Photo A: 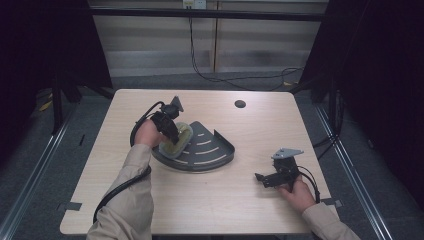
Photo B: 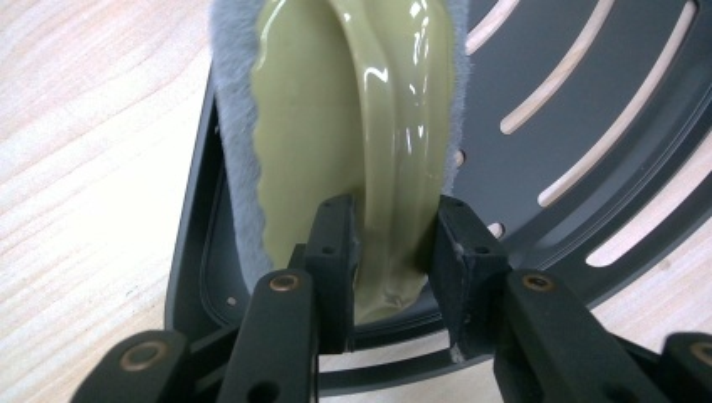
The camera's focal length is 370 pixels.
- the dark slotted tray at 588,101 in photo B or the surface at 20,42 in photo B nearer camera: The surface at 20,42 in photo B
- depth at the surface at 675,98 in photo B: 6.9 inches
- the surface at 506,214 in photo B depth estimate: 6.8 inches
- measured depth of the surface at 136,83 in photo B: 5.7 inches
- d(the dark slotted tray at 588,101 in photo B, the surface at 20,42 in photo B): 9.5 inches
